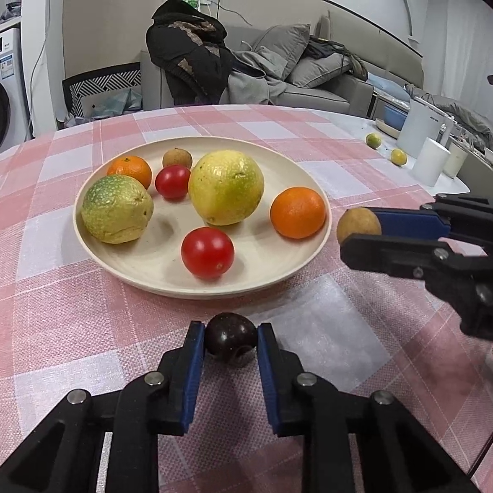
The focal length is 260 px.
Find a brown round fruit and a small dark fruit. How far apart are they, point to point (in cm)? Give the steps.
Brown round fruit: at (356, 224), depth ≈ 11.8 cm
Small dark fruit: at (231, 338), depth ≈ 11.5 cm
Offset across the image ≈ 8.3 cm
Depth offset = 11.8 − 11.5 = 0.3 cm
Distance = √(offset across the image² + depth offset²) = √(8.3² + 0.3²) = 8.3 cm
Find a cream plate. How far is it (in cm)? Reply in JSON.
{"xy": [272, 263], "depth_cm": 17.4}
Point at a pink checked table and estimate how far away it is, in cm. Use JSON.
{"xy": [27, 319], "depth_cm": 12.5}
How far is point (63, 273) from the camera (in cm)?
15.2
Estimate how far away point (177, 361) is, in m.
0.09
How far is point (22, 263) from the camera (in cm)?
15.1
